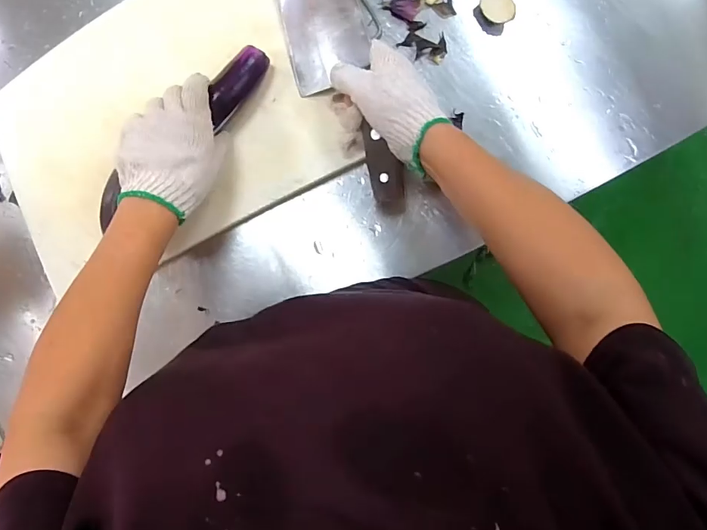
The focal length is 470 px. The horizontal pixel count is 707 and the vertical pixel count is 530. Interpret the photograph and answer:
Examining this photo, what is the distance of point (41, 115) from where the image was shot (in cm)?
44.1

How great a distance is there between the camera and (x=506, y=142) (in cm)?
47.6

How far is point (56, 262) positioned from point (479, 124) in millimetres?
492

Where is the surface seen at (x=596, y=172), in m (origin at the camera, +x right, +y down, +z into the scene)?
(0.288, -0.108, 0.481)

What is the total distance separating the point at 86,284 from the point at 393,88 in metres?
0.291

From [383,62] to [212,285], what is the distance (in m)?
0.284

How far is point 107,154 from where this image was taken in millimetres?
438

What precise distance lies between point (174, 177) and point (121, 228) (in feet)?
0.214

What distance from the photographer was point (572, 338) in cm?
28.8

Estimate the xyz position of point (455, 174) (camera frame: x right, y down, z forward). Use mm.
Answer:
(84, -72, 364)

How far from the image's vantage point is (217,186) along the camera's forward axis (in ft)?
1.482

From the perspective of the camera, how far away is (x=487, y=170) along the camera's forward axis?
13.72 inches

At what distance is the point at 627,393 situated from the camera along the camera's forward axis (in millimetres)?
185

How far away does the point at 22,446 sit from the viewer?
0.210 metres

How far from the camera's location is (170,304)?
46.8 cm

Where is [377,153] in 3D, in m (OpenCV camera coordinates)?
(0.025, -0.101, 0.419)
